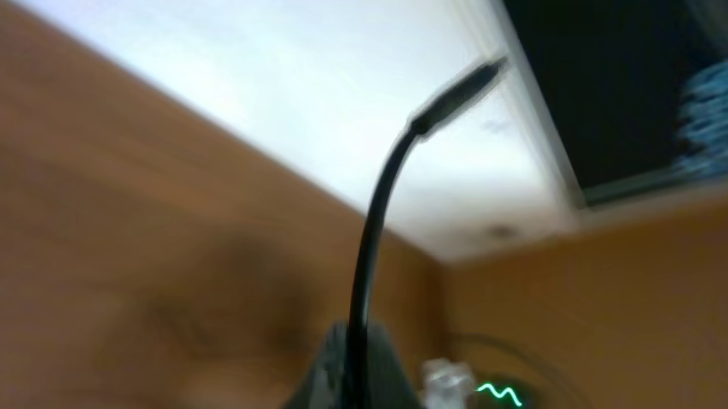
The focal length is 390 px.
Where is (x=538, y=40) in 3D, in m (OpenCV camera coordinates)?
(0.215, -0.202, 0.477)

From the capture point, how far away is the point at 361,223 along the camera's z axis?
831 millimetres

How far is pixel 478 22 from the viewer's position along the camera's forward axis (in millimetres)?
442

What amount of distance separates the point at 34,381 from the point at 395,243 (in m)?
0.704

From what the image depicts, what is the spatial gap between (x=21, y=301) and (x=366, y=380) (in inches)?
15.54

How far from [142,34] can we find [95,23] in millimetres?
44

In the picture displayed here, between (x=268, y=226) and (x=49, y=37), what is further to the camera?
(x=268, y=226)

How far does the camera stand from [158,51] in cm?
44.0

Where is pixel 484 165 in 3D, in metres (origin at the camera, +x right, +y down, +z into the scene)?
(0.215, -0.070, 0.696)

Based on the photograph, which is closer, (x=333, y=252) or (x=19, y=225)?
(x=19, y=225)

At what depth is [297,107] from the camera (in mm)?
533

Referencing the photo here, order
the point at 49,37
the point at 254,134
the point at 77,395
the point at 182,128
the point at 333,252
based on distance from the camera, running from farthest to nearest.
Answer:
the point at 333,252
the point at 254,134
the point at 182,128
the point at 49,37
the point at 77,395

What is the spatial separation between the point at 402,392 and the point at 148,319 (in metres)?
0.429

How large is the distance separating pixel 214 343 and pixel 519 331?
799 millimetres

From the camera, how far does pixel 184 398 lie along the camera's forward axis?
416mm

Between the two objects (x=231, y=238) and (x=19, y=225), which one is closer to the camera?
(x=19, y=225)

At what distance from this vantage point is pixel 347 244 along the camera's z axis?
2.504ft

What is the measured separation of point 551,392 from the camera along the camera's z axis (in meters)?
0.900

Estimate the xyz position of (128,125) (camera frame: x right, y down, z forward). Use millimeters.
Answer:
(-277, -93, 456)

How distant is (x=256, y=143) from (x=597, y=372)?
0.875 m

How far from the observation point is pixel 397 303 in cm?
85.6

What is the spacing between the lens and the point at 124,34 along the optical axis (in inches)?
16.44

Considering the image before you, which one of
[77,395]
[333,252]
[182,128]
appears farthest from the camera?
[333,252]
